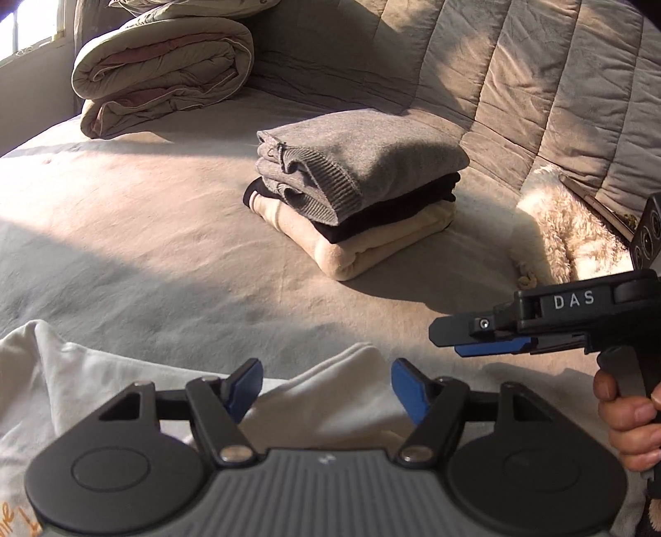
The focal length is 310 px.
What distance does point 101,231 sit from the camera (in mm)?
303

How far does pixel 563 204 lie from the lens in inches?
12.36

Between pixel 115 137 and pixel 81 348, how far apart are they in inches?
23.23

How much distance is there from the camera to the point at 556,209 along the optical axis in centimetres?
31.5

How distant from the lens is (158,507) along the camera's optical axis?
0.038 meters

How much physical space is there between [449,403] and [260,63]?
39.18 inches

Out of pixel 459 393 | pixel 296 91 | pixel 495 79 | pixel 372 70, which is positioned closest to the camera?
pixel 459 393

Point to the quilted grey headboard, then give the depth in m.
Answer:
(516, 74), 0.382 m

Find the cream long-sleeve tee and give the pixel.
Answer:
(330, 397)

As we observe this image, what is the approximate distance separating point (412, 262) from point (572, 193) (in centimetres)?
27.1

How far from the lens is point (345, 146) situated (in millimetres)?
244

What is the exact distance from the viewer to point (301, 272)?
294mm

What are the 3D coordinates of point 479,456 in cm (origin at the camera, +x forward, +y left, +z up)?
(5.3, -3.3, -3.5)

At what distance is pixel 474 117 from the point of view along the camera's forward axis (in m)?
0.486

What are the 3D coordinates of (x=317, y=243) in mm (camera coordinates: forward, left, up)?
(277, 8, 42)

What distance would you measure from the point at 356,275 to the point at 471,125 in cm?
45.2

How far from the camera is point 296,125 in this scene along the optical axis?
29.4cm

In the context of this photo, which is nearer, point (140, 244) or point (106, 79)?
point (140, 244)

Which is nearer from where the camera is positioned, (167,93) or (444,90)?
(444,90)
